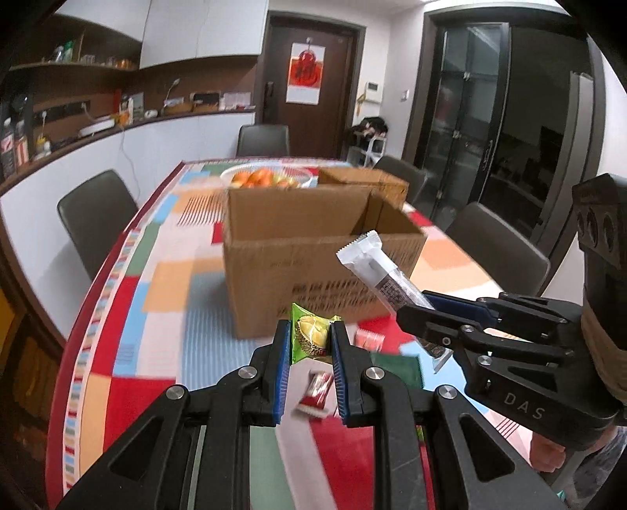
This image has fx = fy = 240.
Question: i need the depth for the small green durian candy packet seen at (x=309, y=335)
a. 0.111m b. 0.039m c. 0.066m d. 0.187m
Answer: a

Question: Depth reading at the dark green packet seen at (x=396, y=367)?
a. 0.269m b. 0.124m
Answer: a

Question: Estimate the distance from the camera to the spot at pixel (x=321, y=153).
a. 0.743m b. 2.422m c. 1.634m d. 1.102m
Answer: b

